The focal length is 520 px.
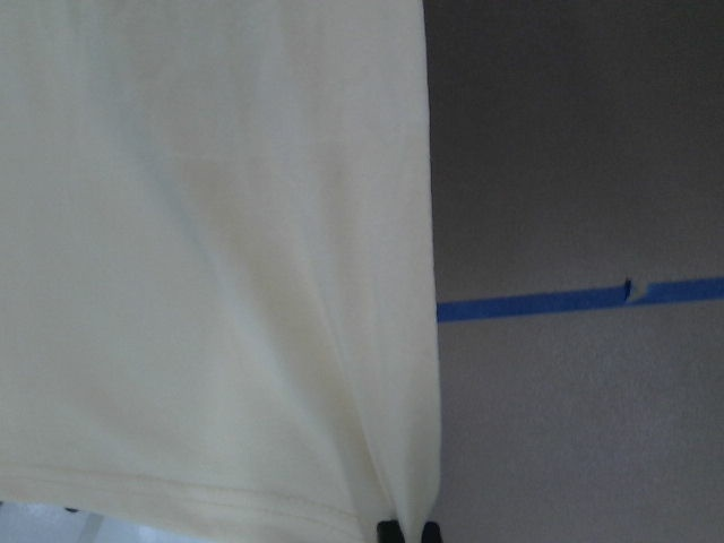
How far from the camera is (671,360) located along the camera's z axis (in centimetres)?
24.5

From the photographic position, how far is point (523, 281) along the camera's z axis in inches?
9.68

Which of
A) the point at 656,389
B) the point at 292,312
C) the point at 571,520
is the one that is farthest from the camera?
the point at 571,520

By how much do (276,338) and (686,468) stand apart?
21.9 cm

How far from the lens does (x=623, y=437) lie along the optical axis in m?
0.256

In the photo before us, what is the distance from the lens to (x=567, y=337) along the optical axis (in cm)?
24.9

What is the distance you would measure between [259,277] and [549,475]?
188 millimetres

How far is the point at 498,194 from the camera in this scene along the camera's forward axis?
0.768 ft

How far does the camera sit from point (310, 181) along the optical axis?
0.561 feet

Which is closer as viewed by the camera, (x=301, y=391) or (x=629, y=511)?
(x=301, y=391)

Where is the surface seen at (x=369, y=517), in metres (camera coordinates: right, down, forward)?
(0.002, 0.073, 0.155)

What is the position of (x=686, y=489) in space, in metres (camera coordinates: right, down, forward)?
(0.160, 0.109, 0.258)

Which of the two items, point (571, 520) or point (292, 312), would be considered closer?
point (292, 312)

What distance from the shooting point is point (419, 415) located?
0.157 m

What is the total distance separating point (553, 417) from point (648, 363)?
5.1 cm

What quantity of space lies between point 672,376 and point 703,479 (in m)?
0.058

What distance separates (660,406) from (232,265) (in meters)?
0.212

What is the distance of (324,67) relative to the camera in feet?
0.558

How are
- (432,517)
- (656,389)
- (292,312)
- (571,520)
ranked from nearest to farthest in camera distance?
(432,517) < (292,312) < (656,389) < (571,520)

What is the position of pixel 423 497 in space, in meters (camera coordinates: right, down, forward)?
(0.017, 0.065, 0.149)

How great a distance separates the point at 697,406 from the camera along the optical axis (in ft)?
0.814

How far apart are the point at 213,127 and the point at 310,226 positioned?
0.048 meters

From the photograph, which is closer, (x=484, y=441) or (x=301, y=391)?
(x=301, y=391)
